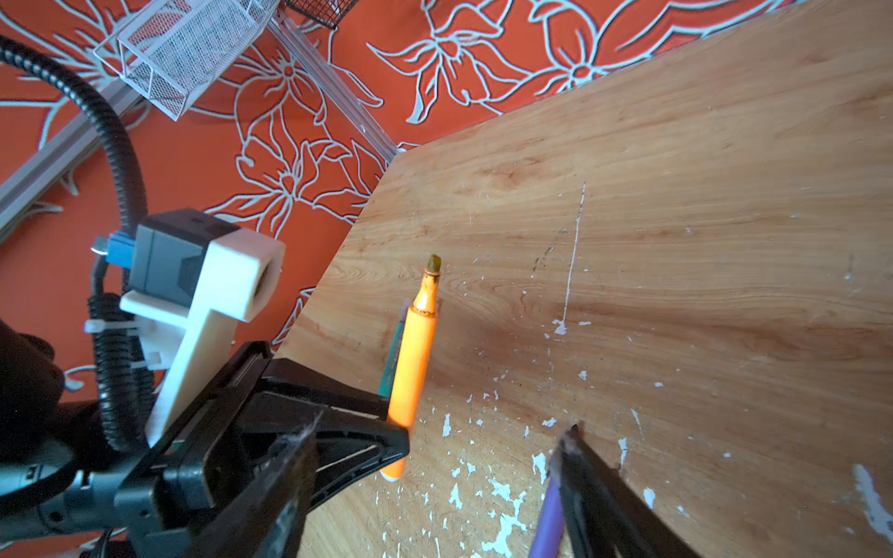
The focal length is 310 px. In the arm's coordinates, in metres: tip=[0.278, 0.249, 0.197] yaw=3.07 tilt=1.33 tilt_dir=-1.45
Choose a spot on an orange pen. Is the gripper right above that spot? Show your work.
Orange pen: at (416, 366)
Spot straight below the gripper: (614, 530)
Offset right in the image ≈ -0.032 m
Offset up in the image ≈ 0.049 m
Image right, in the arm's axes = (cos(yaw), sin(yaw)) = (cos(3.07), sin(3.07)) = (-0.997, 0.072)
Image up, in the arm's axes = (-sin(yaw), cos(yaw)) = (-0.072, -0.997)
Move = offset right × image right + offset up × image up = -0.032 × (-0.997, 0.072) + 0.049 × (-0.072, -0.997) = (0.028, -0.051) m
Target = tip + move = (0.278, 0.249) + (0.028, -0.051) = (0.306, 0.198) m
Length of the move = √(0.028² + (-0.051)²) = 0.058 m
Lined up (within 0.02 m)? 0.058 ≥ 0.02, so no
